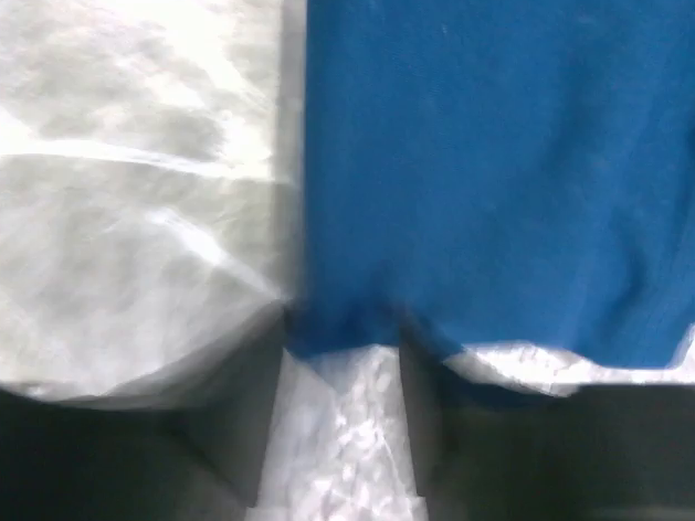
<question>From the viewpoint of this shot, is the spot at x=270, y=29 under 20 cm away? Answer yes or no.</question>
<answer>yes</answer>
<question>Measure how far the spot at x=266, y=422 and the spot at x=207, y=137 are from each other. No need to be exact.</question>
<answer>9 cm</answer>
<question>Tell me the distance from the viewpoint to the spot at x=461, y=373. No need to be exact.</question>
<answer>8 cm</answer>
<question>Camera-to-spot at x=207, y=137 range? No need to be exact.</question>
<answer>14 cm</answer>
<question>Quick one: the spot at x=678, y=238 or the spot at x=207, y=393, which is farther out from the camera?</question>
<answer>the spot at x=678, y=238</answer>
<question>24 cm: is the spot at x=266, y=422 farther than that from the camera? Answer yes or no.</question>
<answer>no</answer>
<question>depth of the spot at x=526, y=291
No need to be exact.</question>
<answer>18 cm</answer>
